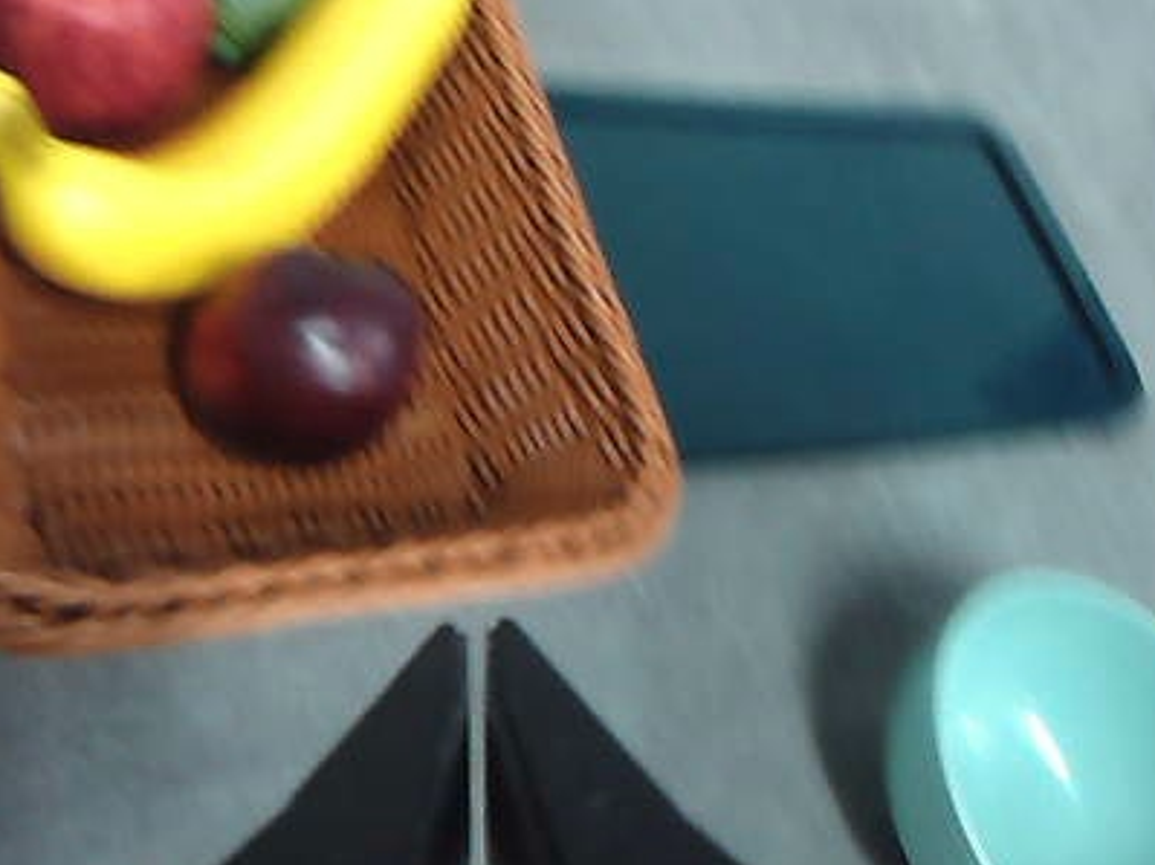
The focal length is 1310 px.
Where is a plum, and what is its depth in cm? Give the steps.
Location: (299, 354)
Opposite edges: (181, 339), (415, 372)
Size in pixels = √((415 − 181)² + (372 − 339)²) = 236 px
Physical size ≈ 6.4 cm
Depth = focal length × physical size / size in pixels = 1310 × 6.4 / 236 = 35.5 cm
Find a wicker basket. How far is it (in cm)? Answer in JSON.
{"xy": [531, 490], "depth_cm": 37.7}
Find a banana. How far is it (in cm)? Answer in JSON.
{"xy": [230, 137], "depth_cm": 37.5}
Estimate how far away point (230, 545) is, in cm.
35.4
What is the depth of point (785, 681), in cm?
41.2
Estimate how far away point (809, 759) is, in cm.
40.1
